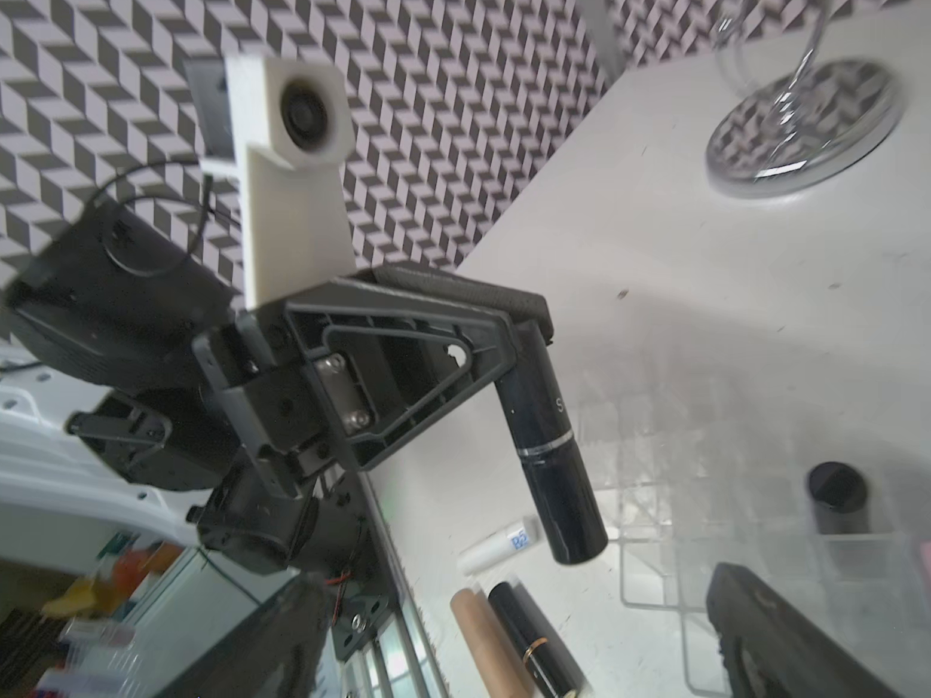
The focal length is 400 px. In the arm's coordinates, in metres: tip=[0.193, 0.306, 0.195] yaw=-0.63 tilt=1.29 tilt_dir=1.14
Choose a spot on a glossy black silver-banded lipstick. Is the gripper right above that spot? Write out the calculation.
Glossy black silver-banded lipstick: at (551, 453)
Spot straight below the gripper: (701, 686)
Error right in the picture ≈ 0.008 m (as if seen from straight overhead; perspective puts the point's pixel left of the landing spot)
Error up in the picture ≈ 0.036 m
Picture right, in the arm's axes = (cos(yaw), sin(yaw)) = (cos(-0.63), sin(-0.63)) = (0.808, -0.589)
Picture up, in the arm's axes = (-sin(yaw), cos(yaw)) = (0.589, 0.808)
Move = error right · picture right + error up · picture up = 0.008 · (0.808, -0.589) + 0.036 · (0.589, 0.808) = (0.028, 0.024) m
Goal = tip + move = (0.193, 0.306) + (0.028, 0.024) = (0.221, 0.330) m
Length of the move = √(0.028² + 0.024²) = 0.037 m
Lined up (within 0.02 m)? 0.037 ≥ 0.02, so no
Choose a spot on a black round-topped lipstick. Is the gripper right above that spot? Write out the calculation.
Black round-topped lipstick: at (838, 495)
Spot straight below the gripper: (701, 686)
Error right in the picture ≈ 0.085 m
Error up in the picture ≈ 0.047 m
Picture right, in the arm's axes = (cos(yaw), sin(yaw)) = (cos(-0.63), sin(-0.63)) = (0.808, -0.589)
Picture up, in the arm's axes = (-sin(yaw), cos(yaw)) = (0.589, 0.808)
Move = error right · picture right + error up · picture up = 0.085 · (0.808, -0.589) + 0.047 · (0.589, 0.808) = (0.096, -0.012) m
Goal = tip + move = (0.193, 0.306) + (0.096, -0.012) = (0.289, 0.294) m
Length of the move = √(0.096² + (-0.012)²) = 0.097 m
Lined up (within 0.02 m)? 0.097 ≥ 0.02, so no
